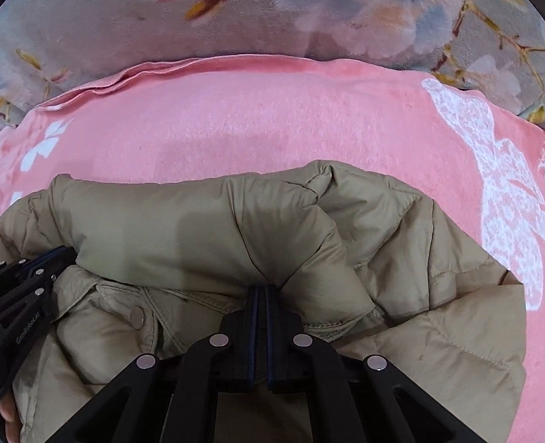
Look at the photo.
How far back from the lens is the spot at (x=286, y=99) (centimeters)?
18.7 centimeters.
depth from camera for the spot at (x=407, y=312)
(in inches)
3.5 inches.
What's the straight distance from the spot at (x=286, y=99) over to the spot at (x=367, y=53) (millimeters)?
142 millimeters.
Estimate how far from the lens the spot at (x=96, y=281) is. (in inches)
4.3 inches.
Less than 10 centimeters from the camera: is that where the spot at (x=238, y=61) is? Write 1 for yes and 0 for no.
0
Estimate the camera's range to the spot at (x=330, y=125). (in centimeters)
17.1 centimeters.
